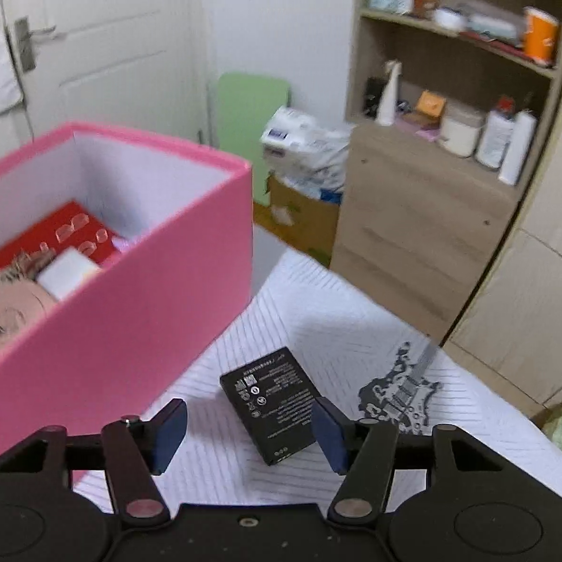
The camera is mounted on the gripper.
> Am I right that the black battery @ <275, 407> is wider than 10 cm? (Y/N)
N
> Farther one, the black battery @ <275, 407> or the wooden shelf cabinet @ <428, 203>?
wooden shelf cabinet
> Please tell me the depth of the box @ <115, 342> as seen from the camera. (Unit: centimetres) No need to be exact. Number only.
15
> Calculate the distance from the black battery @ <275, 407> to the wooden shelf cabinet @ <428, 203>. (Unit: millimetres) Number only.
818
